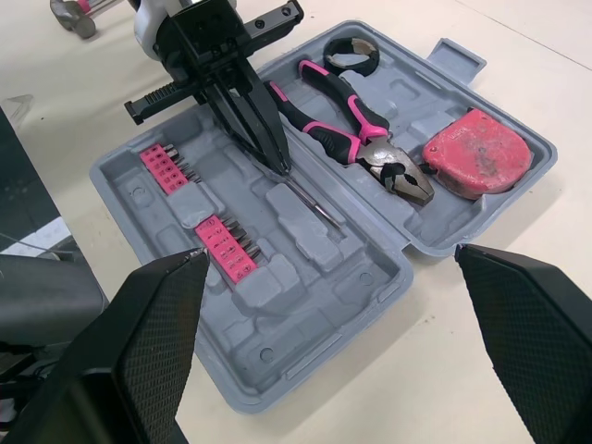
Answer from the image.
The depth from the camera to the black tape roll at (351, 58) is 29.8 cm.
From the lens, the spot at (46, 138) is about 29.4 cm away.
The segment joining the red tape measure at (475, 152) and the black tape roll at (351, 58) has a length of 13.1 cm.
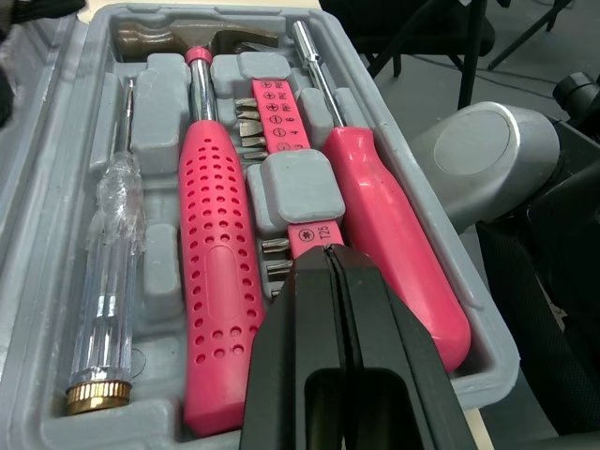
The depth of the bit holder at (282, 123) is 14.2 cm.
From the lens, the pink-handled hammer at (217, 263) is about 10.2 cm away.
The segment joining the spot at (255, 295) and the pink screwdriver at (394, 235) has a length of 4.4 cm.
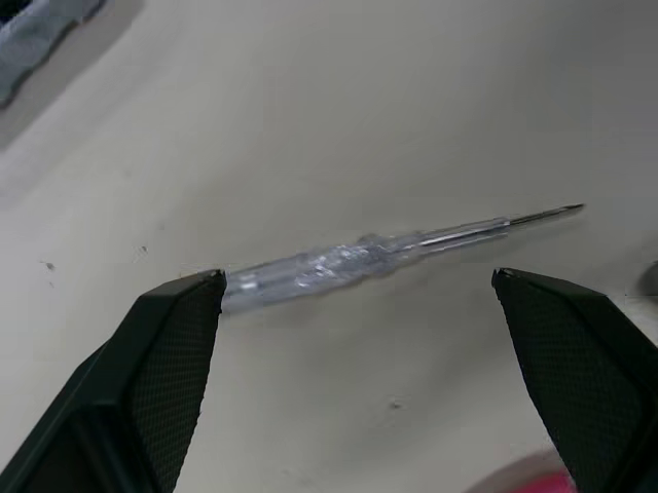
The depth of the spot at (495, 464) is 12.2 cm.
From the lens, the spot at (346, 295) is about 14.0 cm away.
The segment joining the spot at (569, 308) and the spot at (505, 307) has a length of 2.6 cm.
